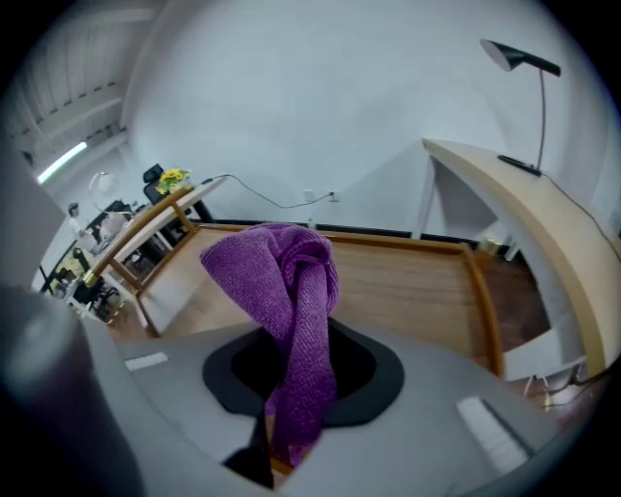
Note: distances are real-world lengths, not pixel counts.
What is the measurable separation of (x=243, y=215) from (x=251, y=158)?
68.0 cm

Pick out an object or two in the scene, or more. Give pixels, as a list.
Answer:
- cloth (286, 290)

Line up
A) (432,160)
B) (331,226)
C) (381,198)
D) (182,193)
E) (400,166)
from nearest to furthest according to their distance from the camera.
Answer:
(182,193) < (432,160) < (400,166) < (381,198) < (331,226)

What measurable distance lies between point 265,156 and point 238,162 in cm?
30.8

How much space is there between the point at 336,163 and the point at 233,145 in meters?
0.862

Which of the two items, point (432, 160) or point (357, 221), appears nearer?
point (432, 160)

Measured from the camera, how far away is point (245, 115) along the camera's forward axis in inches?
31.28

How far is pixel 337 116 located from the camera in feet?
2.121

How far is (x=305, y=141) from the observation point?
0.812m

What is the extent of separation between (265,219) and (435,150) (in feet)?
4.592

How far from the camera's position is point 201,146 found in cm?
108.6

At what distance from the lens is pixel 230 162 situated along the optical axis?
3.680ft

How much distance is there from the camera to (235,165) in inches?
44.22

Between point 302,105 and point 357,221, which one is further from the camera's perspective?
point 357,221

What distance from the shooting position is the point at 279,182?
1.086 metres

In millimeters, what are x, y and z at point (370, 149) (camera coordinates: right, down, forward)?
(323, -505, 691)

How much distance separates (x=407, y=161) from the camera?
63.9cm

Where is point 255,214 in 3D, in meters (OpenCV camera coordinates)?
(-0.564, -0.283, 1.436)
